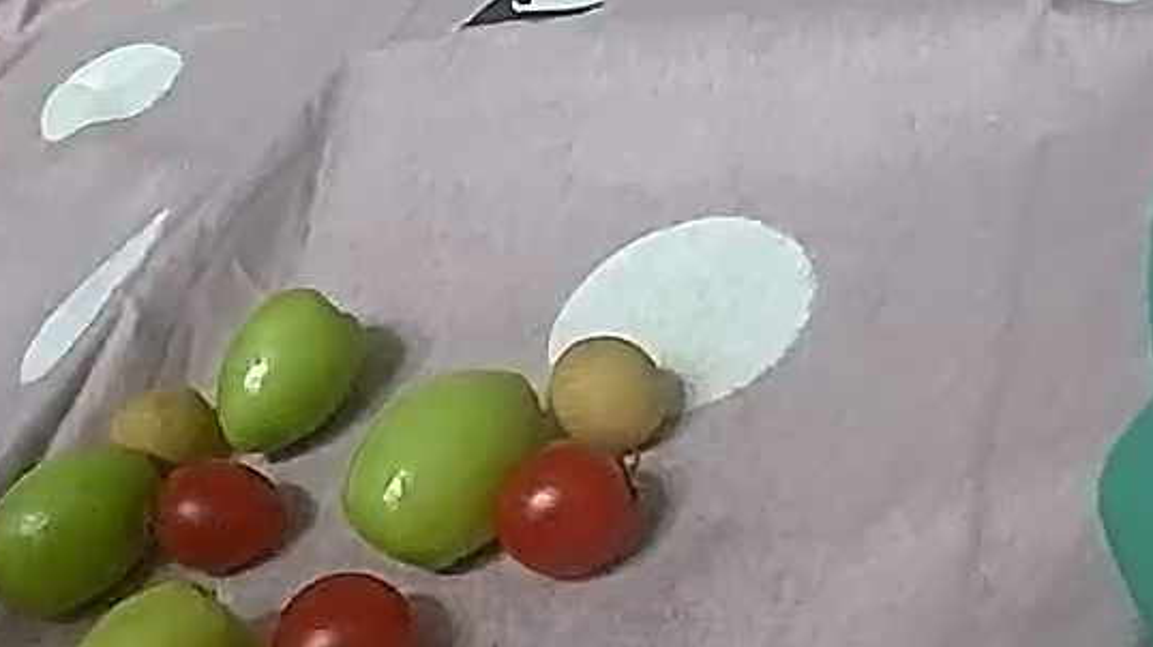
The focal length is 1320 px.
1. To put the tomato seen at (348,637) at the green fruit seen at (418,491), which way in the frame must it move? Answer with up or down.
Up.
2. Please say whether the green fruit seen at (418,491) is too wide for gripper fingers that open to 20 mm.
Yes.
